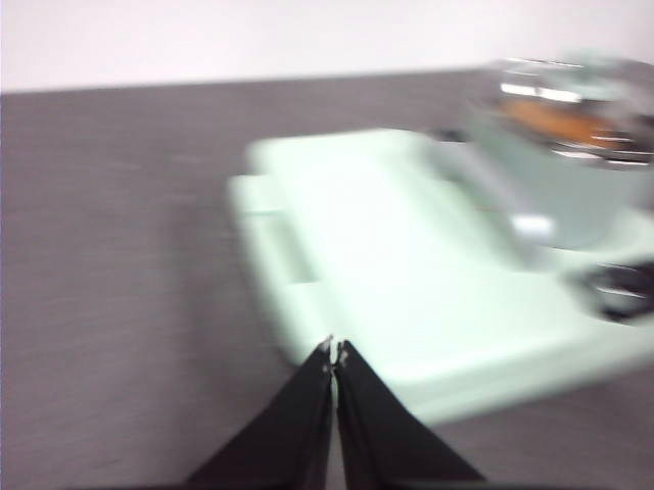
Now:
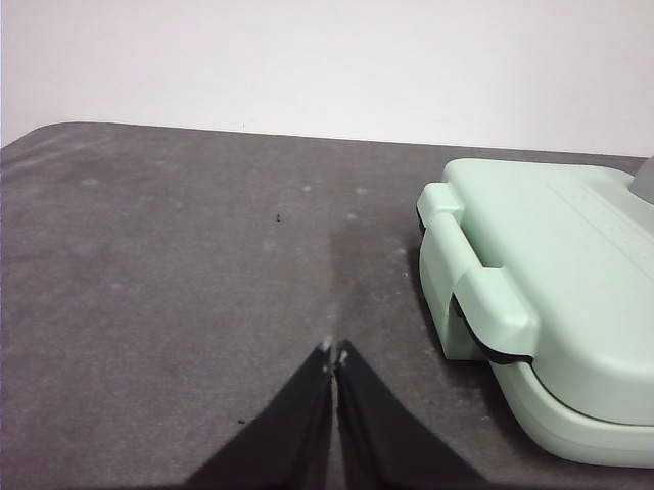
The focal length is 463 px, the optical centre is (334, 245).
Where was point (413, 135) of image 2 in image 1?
[235, 73]
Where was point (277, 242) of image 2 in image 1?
[97, 248]
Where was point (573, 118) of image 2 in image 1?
[389, 42]
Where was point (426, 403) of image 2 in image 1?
[257, 400]
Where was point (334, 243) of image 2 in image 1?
[160, 236]
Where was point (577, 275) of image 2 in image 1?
[359, 284]
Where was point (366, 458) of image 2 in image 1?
on the gripper
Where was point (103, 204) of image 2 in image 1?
out of view
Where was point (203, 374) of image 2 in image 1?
[39, 429]
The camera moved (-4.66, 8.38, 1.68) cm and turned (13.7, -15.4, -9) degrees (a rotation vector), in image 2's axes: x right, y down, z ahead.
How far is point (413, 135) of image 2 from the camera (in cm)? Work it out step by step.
Match in image 1: (235, 73)
Lens distortion: small
With the camera's turn undone = (235, 73) rotated by (-13.7, 15.4, 9) degrees = (381, 190)
Parallax in y = 190 - 135 = 55 px
Pixels from centre = 190 - 245 = -55 px
Depth = (focal length * move down - pixels from centre * move ahead) / parallax = (463 * 8.38 - (-55) * 1.68) / 55 = (3879.94 - (-92.4)) / 55 = 3972.34 / 55 = 72.2 cm
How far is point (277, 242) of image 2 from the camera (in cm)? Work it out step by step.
Match in image 1: (97, 248)
Lens distortion: small
With the camera's turn undone = (97, 248) rotated by (-13.7, 15.4, 9) degrees = (229, 330)
Parallax in y = 330 - 242 = 88 px
Pixels from centre = 330 - 245 = 85 px
Depth = (focal length * move down - pixels from centre * move ahead) / parallax = (463 * 8.38 - 85 * 1.68) / 88 = (3879.94 - 142.8) / 88 = 3737.14 / 88 = 42.5 cm
